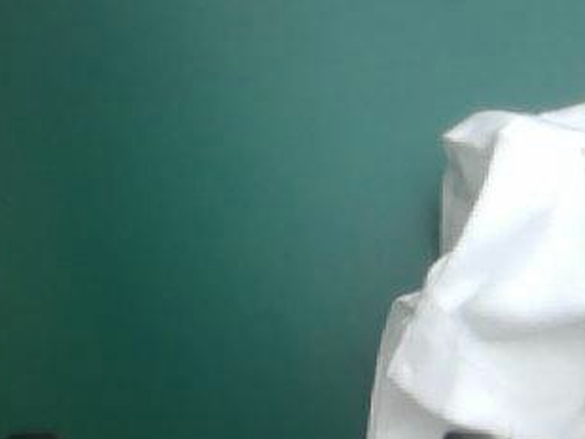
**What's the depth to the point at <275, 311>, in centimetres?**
26.6 centimetres.

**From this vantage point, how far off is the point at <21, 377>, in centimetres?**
27.0 centimetres.

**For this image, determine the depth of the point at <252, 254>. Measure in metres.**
0.270 metres.

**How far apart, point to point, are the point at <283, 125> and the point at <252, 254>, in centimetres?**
4.0 centimetres.

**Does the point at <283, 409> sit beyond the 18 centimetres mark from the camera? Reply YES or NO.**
YES.

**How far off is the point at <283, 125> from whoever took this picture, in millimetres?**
277 millimetres.

